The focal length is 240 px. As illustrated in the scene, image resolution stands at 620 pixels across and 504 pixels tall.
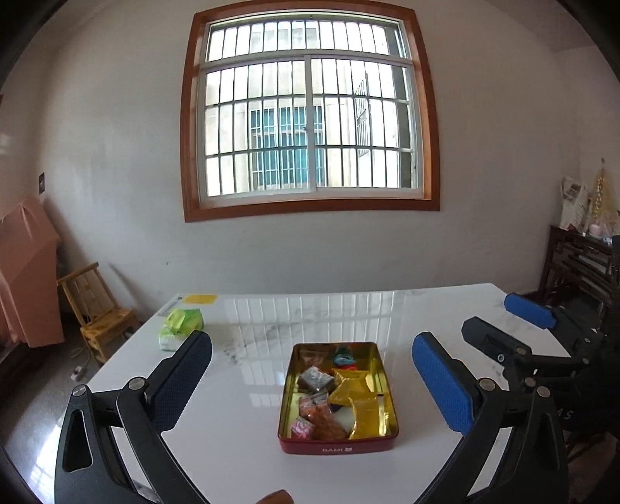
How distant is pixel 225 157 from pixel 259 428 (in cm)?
149.9

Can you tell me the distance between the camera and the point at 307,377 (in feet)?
1.287

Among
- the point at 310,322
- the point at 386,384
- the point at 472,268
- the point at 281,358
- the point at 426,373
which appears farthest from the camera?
the point at 472,268

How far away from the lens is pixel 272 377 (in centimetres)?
45.0

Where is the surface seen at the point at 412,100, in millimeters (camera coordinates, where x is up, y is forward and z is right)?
(1070, 1209, 675)

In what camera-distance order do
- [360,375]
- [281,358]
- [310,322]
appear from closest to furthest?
[360,375]
[281,358]
[310,322]

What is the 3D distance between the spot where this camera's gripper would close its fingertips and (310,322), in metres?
0.543

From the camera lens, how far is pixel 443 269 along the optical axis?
1.429 metres

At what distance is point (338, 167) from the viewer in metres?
1.423

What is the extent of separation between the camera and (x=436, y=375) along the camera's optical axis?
0.081 metres

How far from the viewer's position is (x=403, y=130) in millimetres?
1352

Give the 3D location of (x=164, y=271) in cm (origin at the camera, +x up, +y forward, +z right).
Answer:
(-6.6, 134.9, -96.0)

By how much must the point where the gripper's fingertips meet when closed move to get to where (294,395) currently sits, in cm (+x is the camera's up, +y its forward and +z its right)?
(-21.6, 26.8, -3.1)

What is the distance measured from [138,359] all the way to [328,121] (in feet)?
5.070

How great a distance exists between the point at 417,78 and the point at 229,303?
167.7cm

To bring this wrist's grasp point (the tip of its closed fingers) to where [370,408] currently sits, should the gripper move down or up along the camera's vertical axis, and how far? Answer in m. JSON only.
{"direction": "down", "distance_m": 0.194}

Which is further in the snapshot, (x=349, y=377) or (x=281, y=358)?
(x=281, y=358)

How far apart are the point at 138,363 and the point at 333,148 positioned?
1472 mm

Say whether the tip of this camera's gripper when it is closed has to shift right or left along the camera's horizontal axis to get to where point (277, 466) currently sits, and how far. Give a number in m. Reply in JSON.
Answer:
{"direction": "left", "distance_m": 0.049}

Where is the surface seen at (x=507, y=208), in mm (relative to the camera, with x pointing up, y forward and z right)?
(396, 1295, 1463)

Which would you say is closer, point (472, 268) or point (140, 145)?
point (140, 145)

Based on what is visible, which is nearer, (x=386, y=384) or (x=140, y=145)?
(x=386, y=384)

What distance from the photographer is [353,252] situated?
1.371m

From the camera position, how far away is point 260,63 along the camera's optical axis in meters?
1.153

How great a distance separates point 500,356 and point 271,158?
152.2cm

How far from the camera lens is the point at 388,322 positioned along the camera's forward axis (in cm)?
62.9

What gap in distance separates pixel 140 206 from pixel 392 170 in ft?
5.475
